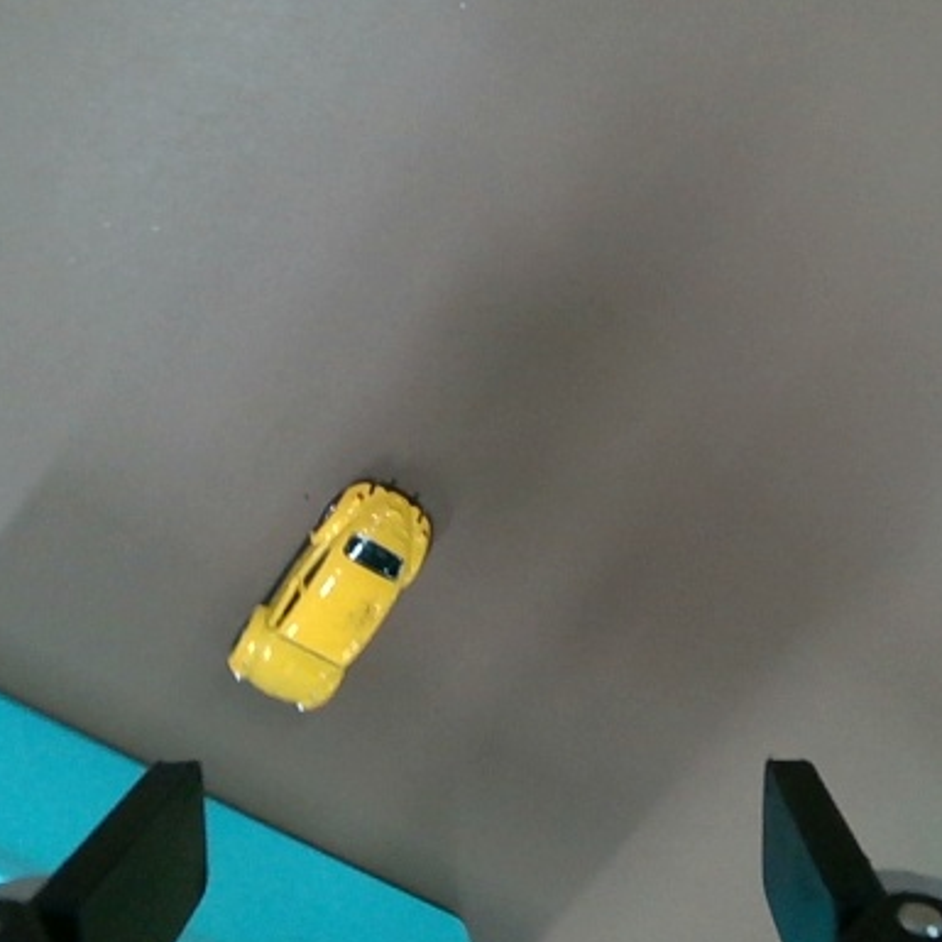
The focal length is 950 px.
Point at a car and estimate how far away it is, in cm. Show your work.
Location: (333, 595)
Endpoints: (265, 693), (405, 493)
Span in pixels = √((405 − 265)² + (693 − 493)²) = 244 px
Real span ≈ 10.5 cm
Depth = focal length × real span / span in pixels = 950 × 10.5 / 244 = 40.9 cm
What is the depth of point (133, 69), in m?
0.350
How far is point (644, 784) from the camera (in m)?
0.490
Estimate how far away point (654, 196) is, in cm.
40.2
